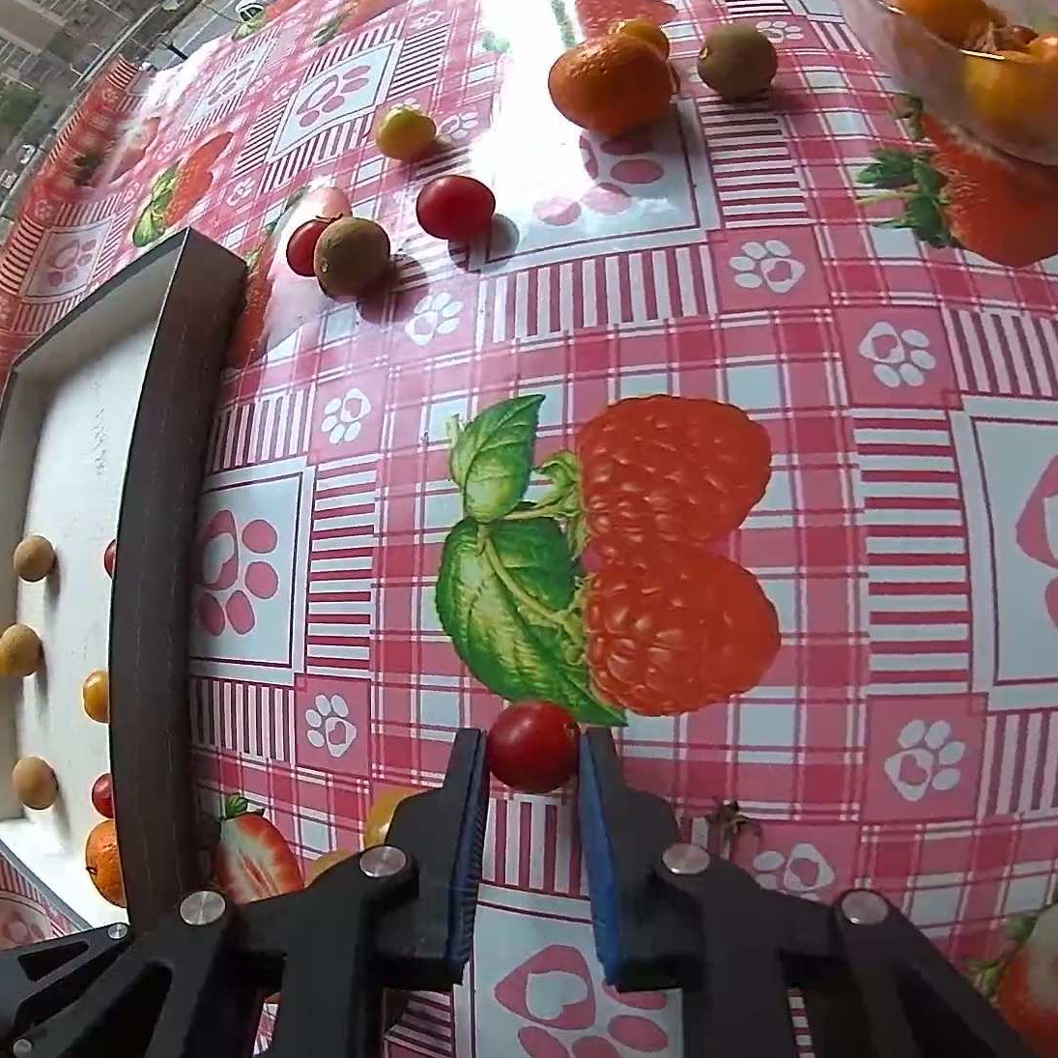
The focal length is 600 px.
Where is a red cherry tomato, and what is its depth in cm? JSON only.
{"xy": [530, 744], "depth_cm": 11.6}
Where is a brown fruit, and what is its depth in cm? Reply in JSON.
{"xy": [353, 247], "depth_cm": 15.5}
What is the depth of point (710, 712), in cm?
12.6
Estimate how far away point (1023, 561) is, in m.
0.100
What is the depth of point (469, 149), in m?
0.167
